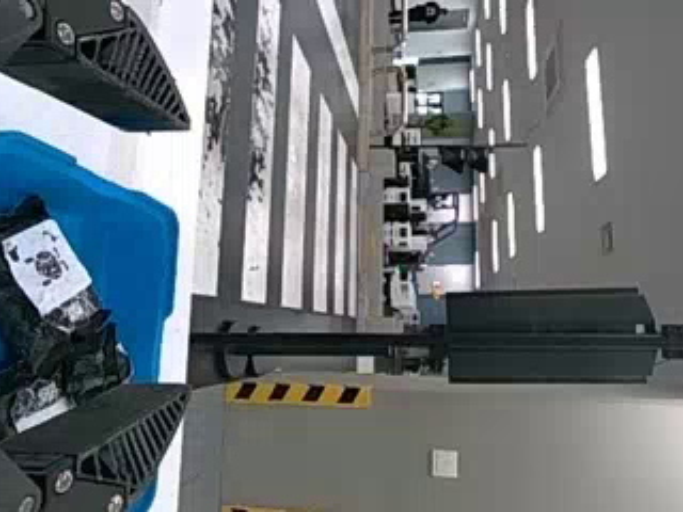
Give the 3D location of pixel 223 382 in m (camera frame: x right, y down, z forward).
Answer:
(-0.641, 0.691, 2.541)

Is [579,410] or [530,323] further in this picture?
[579,410]

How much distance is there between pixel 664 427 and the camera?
210.7cm

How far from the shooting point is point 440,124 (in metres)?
7.55

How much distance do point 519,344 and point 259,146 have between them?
2156mm

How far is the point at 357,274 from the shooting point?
281.49 inches

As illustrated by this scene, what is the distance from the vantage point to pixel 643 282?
3.47 metres

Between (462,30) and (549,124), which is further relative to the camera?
(462,30)

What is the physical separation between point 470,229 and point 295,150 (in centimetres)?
493.1

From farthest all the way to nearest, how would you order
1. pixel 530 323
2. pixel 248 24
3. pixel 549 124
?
pixel 549 124 > pixel 248 24 > pixel 530 323

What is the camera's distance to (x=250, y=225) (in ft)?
9.67

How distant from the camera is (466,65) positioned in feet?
24.61

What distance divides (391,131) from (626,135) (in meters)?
4.30

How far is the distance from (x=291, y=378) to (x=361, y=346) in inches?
45.03

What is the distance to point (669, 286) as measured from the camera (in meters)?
3.12

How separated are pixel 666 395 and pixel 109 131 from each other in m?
2.68

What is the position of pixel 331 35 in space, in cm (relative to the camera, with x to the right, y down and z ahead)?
(-10.6, -253.8, 529.3)

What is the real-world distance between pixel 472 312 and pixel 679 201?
225.8cm

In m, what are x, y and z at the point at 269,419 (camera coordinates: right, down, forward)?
(-0.379, 0.872, 2.488)

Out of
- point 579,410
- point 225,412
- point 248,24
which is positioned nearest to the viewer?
point 579,410

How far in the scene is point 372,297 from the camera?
746.3 cm

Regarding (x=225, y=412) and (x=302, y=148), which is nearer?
(x=225, y=412)

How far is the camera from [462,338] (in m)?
1.64
